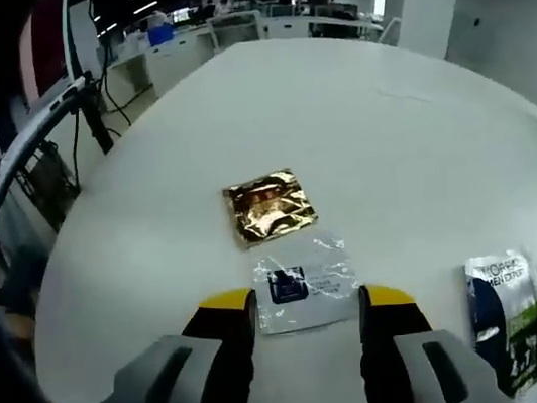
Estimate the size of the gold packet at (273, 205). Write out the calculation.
Actual span ≈ 6.0 cm
Opposite edges: (234, 218), (304, 195)
Span in pixels = sqrt((304 - 234)^2 + (218 - 195)^2) = 74 px
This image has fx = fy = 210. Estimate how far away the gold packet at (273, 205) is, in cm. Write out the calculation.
Depth = focal length * actual span / span in pixels = 210 * 6.0 / 74 = 17.0 cm
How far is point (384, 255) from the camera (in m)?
0.14
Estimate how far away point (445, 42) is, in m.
1.75
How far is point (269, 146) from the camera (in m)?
0.22
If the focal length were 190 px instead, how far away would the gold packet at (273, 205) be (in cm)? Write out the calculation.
Depth = focal length * actual span / span in pixels = 190 * 6.0 / 74 = 15.4 cm
